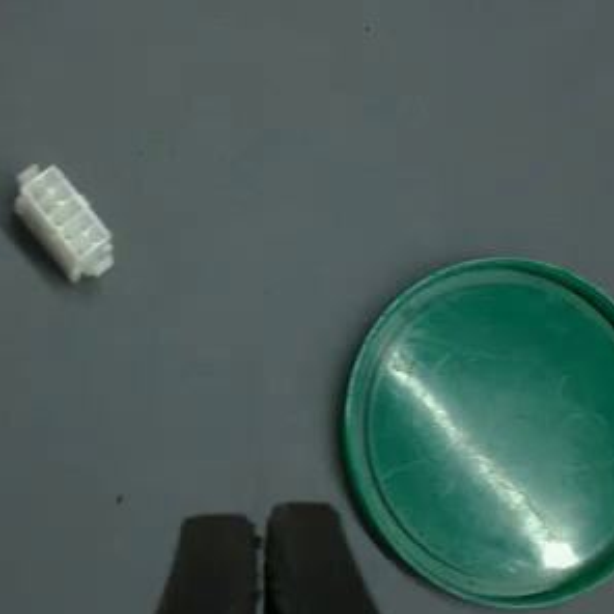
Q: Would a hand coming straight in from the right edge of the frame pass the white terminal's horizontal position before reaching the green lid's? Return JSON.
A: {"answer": "no"}
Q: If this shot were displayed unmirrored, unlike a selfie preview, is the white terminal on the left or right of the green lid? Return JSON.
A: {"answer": "left"}
